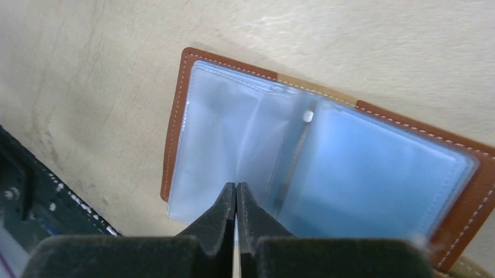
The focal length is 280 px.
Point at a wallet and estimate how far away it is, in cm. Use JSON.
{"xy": [354, 172], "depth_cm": 13.3}
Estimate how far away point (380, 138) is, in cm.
12.6
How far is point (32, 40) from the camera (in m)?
0.237
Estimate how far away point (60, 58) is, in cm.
22.4
